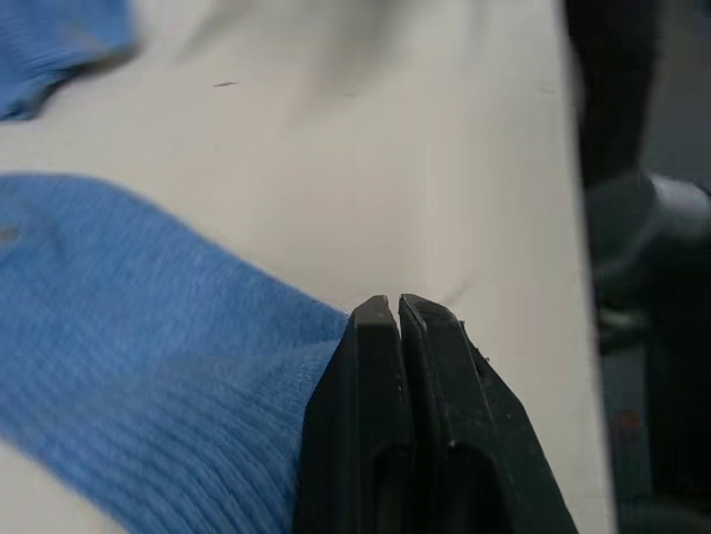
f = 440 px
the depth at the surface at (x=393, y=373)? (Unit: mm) Roughly 66 millimeters from the viewpoint.
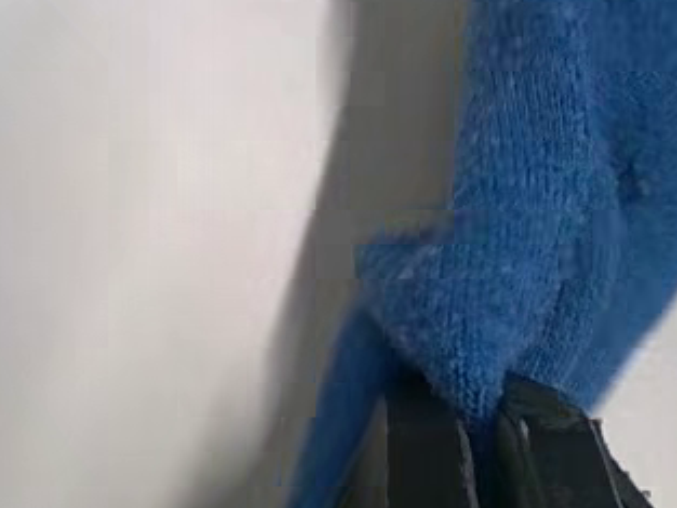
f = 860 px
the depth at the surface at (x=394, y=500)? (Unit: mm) Roughly 67 millimeters from the viewpoint.
